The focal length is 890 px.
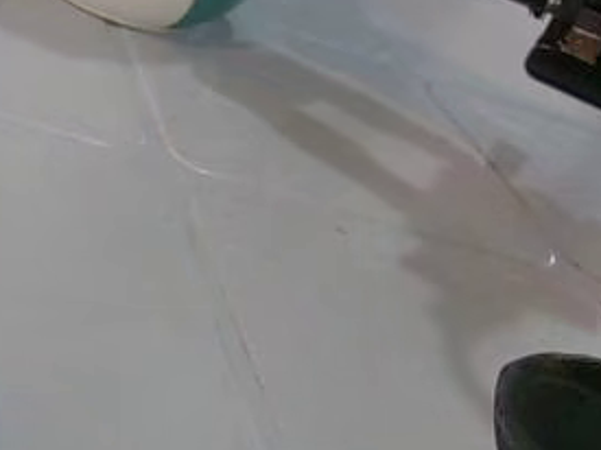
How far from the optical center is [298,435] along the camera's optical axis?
0.148 metres

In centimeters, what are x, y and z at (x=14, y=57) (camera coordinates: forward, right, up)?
(21.4, -7.0, 4.1)

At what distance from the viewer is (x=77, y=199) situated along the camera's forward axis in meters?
0.177

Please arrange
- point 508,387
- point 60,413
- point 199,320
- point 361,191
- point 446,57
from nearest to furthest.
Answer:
point 508,387 → point 60,413 → point 199,320 → point 361,191 → point 446,57

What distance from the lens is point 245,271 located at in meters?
0.181

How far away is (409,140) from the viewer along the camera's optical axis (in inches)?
10.54

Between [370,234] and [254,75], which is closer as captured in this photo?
[370,234]

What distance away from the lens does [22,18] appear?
0.234 meters

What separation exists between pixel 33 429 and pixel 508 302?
12.5 cm

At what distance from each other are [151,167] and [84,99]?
0.093 feet

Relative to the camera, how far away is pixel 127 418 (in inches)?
5.28

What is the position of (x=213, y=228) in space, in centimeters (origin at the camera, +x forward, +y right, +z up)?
(18.9, -1.9, -0.1)

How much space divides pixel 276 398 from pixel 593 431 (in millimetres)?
72

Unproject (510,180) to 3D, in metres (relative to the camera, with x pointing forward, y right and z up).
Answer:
(0.275, 0.060, 0.012)

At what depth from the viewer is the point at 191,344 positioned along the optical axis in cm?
15.5

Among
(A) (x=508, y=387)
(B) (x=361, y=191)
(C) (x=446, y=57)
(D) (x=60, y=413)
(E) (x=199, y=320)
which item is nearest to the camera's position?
(A) (x=508, y=387)

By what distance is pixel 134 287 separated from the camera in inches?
6.36

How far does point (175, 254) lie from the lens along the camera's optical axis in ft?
0.575

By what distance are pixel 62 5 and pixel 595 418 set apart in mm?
203

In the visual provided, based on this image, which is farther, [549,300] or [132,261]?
[549,300]

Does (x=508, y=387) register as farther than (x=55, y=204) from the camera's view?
No

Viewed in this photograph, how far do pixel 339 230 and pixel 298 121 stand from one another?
4.9 cm
